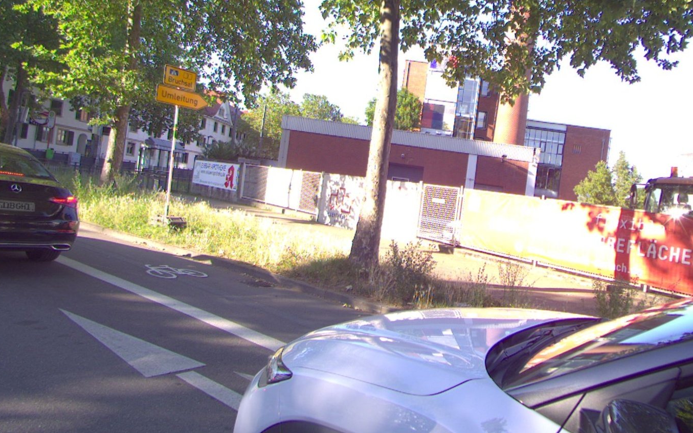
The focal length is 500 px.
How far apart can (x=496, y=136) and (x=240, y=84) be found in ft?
131

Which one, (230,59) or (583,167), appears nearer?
(230,59)

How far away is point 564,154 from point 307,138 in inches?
1628

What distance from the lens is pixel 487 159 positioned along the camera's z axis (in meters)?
28.5

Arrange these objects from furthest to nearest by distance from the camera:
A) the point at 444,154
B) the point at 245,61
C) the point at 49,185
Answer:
the point at 444,154 → the point at 245,61 → the point at 49,185

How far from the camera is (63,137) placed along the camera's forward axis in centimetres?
6078

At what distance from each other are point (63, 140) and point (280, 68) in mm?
49666

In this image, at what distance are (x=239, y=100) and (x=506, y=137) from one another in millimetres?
38492

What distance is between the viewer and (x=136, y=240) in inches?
410

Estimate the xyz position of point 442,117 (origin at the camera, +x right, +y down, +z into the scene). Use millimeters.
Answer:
(10346, -10269, 53122)

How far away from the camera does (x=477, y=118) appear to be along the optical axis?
6108 cm

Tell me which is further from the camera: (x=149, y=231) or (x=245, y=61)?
(x=245, y=61)

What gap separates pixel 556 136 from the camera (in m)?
63.1

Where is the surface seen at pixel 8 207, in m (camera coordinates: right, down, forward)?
(-3.70, -0.11, 6.07)

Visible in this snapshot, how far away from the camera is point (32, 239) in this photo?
6242mm

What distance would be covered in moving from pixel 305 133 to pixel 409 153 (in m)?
6.31

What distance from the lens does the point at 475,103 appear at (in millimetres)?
52985

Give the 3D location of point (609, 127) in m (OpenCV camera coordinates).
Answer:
(33.14, -10.75, 59.83)

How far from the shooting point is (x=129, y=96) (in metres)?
16.6

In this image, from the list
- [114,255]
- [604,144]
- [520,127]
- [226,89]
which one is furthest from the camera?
[604,144]

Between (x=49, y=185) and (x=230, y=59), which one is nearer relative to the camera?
(x=49, y=185)

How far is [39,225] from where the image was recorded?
250 inches

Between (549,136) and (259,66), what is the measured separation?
53.8 m
